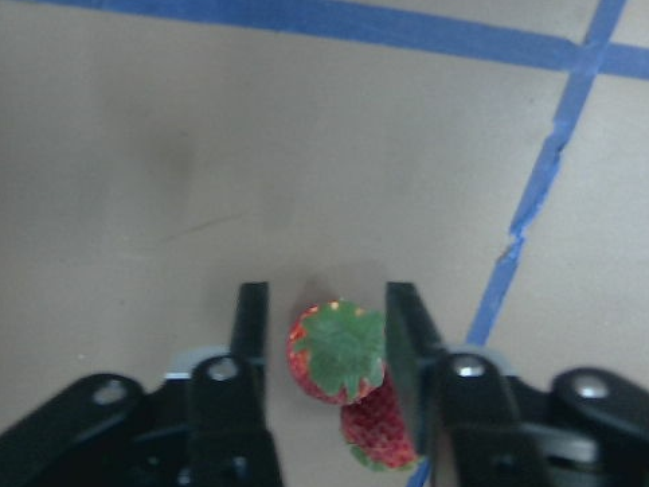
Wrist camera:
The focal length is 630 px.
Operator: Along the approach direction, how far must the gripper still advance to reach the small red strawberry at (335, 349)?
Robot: about 18 mm
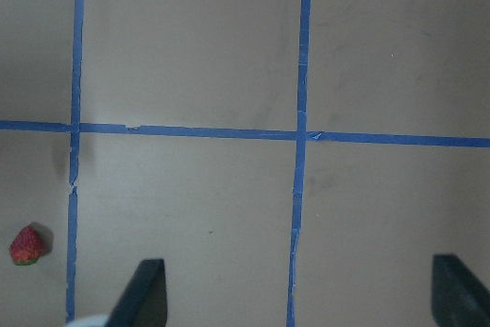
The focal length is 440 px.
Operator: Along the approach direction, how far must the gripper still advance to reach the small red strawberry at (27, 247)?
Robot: about 287 mm
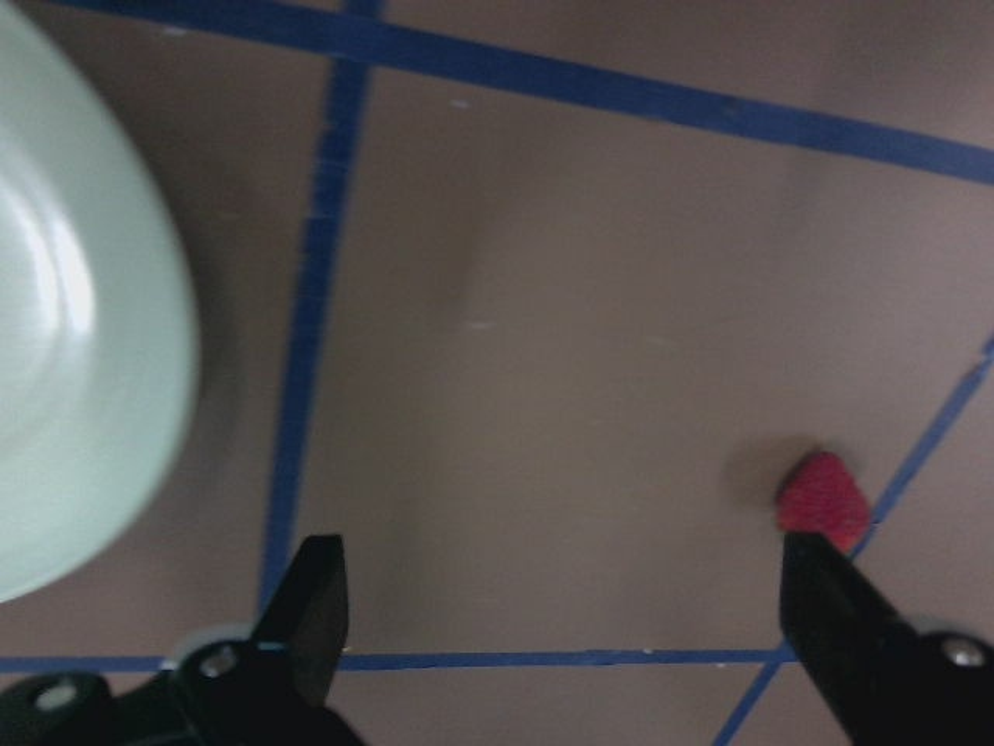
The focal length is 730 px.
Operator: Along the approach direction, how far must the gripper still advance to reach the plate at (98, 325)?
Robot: about 36 mm
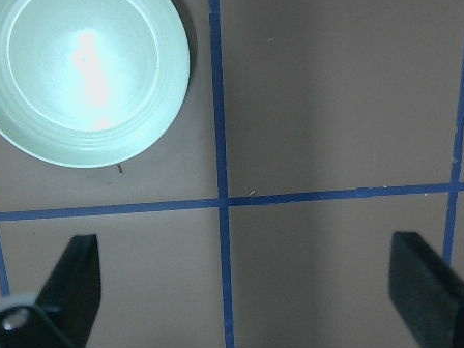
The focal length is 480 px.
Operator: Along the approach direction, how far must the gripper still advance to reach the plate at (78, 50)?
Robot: about 296 mm
